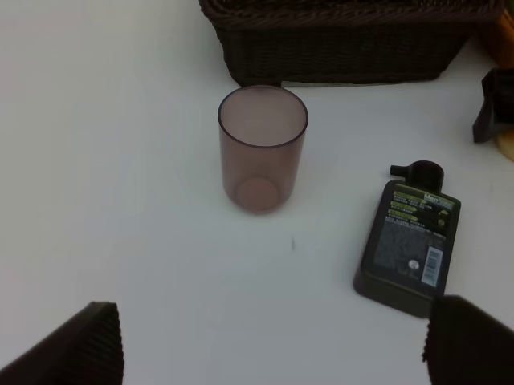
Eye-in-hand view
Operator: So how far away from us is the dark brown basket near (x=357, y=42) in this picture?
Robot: Approximately 47.6 centimeters.
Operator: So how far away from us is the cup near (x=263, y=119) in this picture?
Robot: Approximately 41.3 centimeters.
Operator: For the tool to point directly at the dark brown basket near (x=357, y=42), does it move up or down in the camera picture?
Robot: Up, in its own frame.
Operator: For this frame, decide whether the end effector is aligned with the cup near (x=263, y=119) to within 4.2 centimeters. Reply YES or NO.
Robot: YES
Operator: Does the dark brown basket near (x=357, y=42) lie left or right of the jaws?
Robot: Pretty sure it's right.
